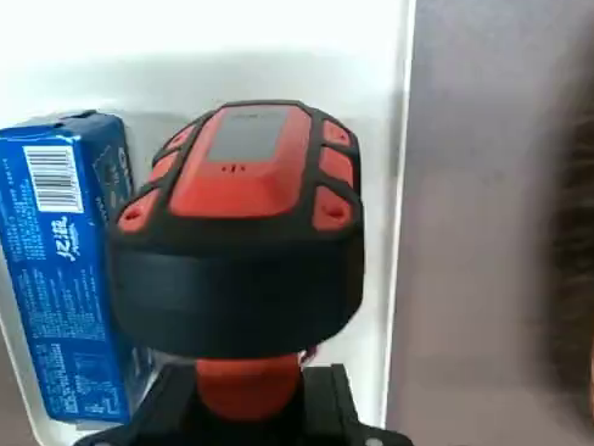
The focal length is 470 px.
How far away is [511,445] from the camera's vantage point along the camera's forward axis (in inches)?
13.41

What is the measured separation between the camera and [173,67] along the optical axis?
258 mm

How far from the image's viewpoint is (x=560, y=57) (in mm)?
248

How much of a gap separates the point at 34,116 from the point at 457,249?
262 mm

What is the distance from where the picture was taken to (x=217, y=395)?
4.51 inches

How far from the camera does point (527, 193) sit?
0.27m

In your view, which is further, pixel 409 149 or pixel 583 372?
pixel 583 372

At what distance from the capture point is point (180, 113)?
0.27m

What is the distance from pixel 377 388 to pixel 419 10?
0.781 ft

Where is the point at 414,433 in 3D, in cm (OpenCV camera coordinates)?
(8.6, 15.4, 34.1)

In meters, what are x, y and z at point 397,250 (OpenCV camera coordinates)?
(0.061, 0.017, 0.289)

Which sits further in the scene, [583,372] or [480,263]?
[583,372]

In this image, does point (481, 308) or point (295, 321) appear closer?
point (295, 321)

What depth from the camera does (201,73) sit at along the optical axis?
259mm

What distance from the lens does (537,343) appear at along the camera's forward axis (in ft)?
1.01

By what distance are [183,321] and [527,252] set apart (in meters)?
0.26

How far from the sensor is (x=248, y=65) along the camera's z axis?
0.26m

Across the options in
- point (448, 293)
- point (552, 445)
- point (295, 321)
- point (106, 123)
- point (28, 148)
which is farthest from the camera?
point (552, 445)

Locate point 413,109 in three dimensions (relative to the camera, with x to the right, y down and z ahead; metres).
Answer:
(0.063, -0.062, 0.261)

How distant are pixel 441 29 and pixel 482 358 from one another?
0.685 feet

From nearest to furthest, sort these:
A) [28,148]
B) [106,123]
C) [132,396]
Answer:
[28,148], [106,123], [132,396]

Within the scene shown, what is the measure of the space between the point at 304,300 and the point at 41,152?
0.19m

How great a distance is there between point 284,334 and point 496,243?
0.23 metres
